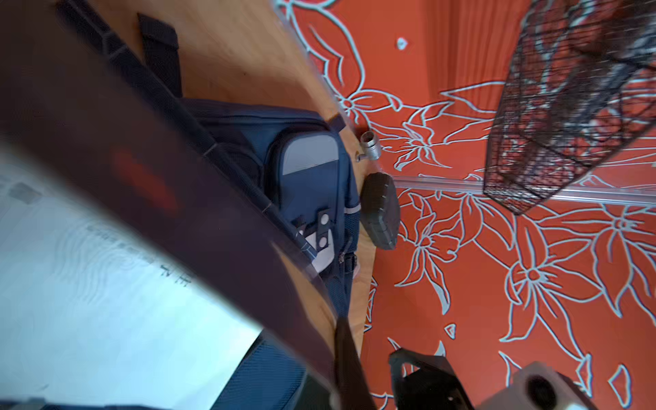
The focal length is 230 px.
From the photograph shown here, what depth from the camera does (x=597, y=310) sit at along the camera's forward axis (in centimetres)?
60.0

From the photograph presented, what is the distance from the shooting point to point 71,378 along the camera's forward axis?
0.105 metres

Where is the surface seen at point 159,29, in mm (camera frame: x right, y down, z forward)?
(-135, -121, 177)

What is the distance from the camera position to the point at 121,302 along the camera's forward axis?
0.342 ft

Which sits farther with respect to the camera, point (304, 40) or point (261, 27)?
point (304, 40)

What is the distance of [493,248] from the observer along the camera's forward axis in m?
0.728

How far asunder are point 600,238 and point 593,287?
0.411ft

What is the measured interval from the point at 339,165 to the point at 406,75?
0.206m

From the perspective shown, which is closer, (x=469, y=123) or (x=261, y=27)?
(x=261, y=27)

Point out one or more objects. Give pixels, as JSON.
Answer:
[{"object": "blurred book", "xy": [142, 160]}]

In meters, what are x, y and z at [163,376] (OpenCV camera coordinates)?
(-0.099, 0.098, 0.135)

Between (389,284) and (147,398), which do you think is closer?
(147,398)

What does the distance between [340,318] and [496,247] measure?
822 mm

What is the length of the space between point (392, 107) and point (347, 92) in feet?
0.330

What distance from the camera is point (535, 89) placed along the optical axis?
36.1 centimetres

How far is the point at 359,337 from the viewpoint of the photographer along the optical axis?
0.712 m

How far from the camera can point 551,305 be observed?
63.9cm

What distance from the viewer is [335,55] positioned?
38.4 centimetres
